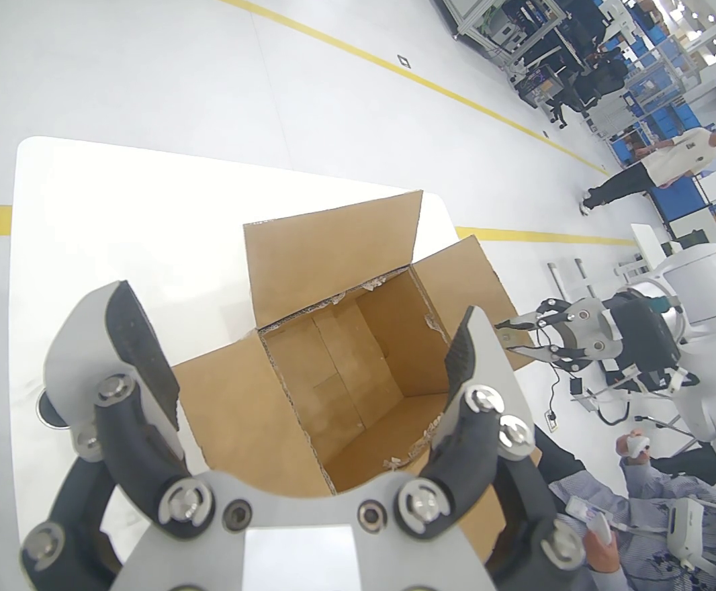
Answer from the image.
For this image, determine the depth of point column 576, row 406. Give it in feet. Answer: 8.2 ft
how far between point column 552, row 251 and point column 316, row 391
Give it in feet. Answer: 11.7 ft
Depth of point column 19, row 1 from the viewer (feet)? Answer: 3.2 ft
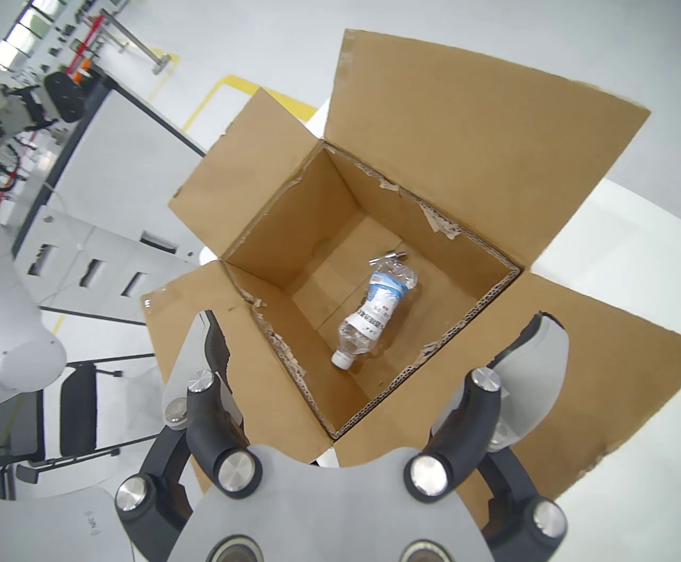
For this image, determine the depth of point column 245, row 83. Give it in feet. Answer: 6.6 ft
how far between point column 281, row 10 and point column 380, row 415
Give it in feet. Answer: 10.4 ft
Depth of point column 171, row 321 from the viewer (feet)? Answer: 1.1 ft
